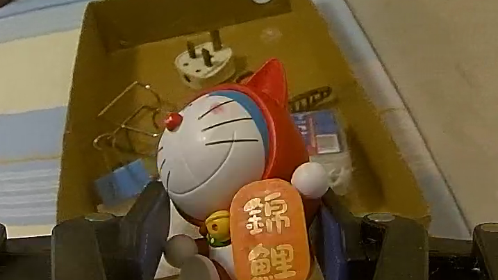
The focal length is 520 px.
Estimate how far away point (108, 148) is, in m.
0.427
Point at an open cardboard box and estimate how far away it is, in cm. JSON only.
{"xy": [386, 139], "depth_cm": 32.1}
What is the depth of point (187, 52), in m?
0.497
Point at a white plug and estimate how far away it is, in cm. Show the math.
Position in the image: (205, 66)
Opposite edges: (178, 72), (232, 52)
Apparent size = √((232 - 178)² + (72 - 52)²) = 58 px
Actual size ≈ 5.3 cm
Depth = focal length · actual size / apparent size = 520 · 5.3 / 58 = 47.5 cm
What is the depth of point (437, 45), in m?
0.349
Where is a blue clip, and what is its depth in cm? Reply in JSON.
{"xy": [119, 184], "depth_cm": 37.4}
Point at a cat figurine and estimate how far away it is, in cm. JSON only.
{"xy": [233, 174], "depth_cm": 12.3}
